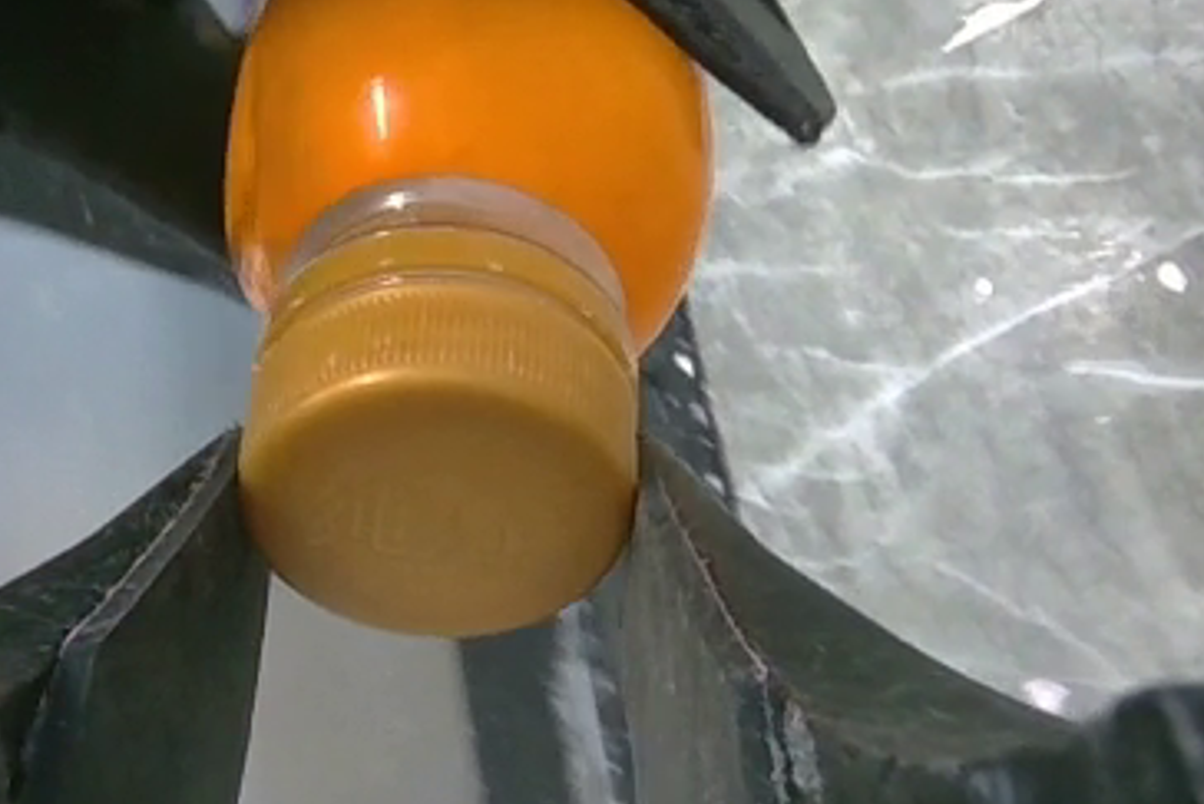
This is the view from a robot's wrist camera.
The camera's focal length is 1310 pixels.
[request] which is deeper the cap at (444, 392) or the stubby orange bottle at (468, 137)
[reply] the stubby orange bottle
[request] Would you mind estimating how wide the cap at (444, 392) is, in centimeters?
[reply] 3.7 cm
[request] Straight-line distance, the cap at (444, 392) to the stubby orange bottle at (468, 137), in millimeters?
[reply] 34 mm
